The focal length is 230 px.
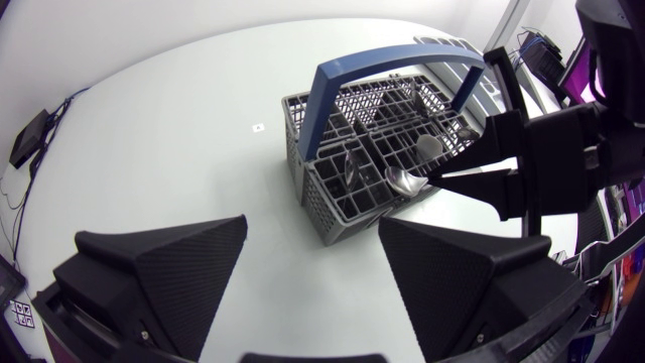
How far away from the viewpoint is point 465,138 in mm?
233

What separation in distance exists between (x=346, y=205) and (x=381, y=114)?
110 millimetres

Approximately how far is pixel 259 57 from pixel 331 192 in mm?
401

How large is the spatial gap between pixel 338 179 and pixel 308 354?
216 mm

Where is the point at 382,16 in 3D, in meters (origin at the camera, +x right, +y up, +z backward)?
(0.251, 0.534, -0.675)

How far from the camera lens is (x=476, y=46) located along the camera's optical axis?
0.962 m

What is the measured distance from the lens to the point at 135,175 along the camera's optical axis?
296 millimetres

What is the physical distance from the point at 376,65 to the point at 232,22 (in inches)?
22.67

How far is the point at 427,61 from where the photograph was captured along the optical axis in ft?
0.473

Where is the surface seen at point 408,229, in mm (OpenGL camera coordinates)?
(39, -27, -85)

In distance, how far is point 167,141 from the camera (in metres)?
0.335

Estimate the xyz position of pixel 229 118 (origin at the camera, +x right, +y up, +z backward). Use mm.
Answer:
(-144, 79, -368)

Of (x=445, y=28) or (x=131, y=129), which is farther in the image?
(x=445, y=28)

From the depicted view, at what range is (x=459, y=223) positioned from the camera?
0.304 m

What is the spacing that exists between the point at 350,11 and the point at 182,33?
1.703 feet

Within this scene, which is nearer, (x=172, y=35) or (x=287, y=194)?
(x=287, y=194)

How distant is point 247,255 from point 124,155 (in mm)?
296

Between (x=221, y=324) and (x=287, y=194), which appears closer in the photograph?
(x=221, y=324)

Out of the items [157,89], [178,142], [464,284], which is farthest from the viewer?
[157,89]

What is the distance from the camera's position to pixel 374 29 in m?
0.593

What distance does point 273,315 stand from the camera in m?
0.227

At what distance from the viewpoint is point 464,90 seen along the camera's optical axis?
227 mm

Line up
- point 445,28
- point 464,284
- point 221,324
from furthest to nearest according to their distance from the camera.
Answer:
1. point 445,28
2. point 221,324
3. point 464,284
